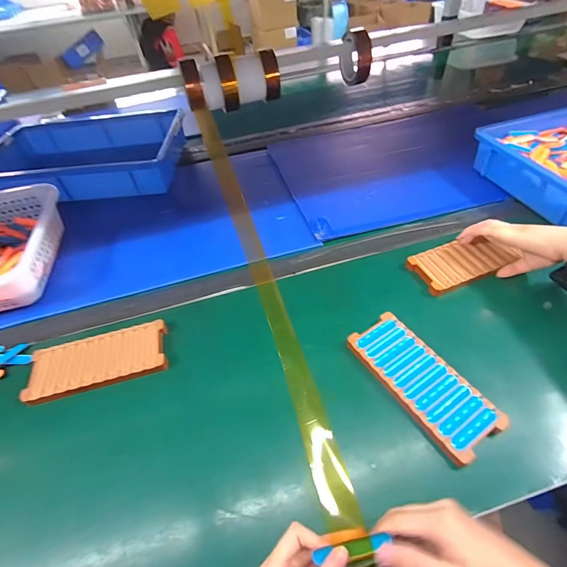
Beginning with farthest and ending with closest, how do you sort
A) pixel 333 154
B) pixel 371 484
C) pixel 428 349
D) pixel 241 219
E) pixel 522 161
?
pixel 333 154, pixel 522 161, pixel 241 219, pixel 428 349, pixel 371 484

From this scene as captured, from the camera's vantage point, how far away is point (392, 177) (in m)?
0.663

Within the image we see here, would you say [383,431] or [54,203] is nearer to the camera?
[383,431]

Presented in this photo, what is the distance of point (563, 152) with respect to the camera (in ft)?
1.916

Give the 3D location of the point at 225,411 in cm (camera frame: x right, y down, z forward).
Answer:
(-7.0, 15.4, 39.4)

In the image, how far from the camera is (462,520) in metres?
0.242

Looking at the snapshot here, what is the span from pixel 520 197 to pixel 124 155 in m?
0.863

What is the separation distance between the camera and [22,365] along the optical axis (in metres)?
0.445

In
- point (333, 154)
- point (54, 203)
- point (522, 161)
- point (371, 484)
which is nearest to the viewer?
point (371, 484)

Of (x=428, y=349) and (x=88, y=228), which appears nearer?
(x=428, y=349)

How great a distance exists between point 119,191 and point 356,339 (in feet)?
1.876

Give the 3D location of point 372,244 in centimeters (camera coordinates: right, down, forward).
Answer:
(14.9, -6.5, 54.6)

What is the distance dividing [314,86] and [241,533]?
1.214 m

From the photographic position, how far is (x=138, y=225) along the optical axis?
2.040 ft

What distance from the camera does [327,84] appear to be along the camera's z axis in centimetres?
110.3

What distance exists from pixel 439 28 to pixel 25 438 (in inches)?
66.31

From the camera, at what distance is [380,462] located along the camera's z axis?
13.32 inches

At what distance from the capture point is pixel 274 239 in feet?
1.890

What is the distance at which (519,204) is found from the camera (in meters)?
0.585

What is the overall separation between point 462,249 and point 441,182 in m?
0.215

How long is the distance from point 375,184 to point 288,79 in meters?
0.686

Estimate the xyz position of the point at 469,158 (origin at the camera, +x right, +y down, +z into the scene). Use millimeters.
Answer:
(390, -261, 683)

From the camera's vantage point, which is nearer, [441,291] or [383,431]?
[383,431]
